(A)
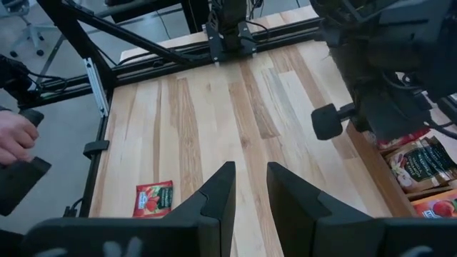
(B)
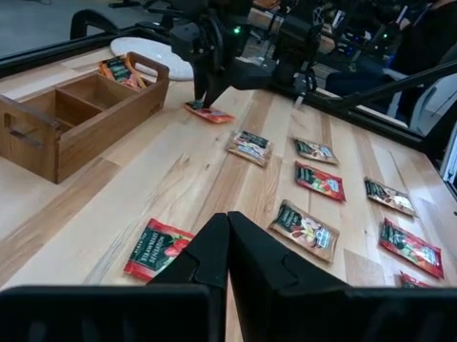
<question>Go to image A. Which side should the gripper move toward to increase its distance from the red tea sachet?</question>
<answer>right</answer>
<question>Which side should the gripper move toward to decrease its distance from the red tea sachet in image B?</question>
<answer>right</answer>
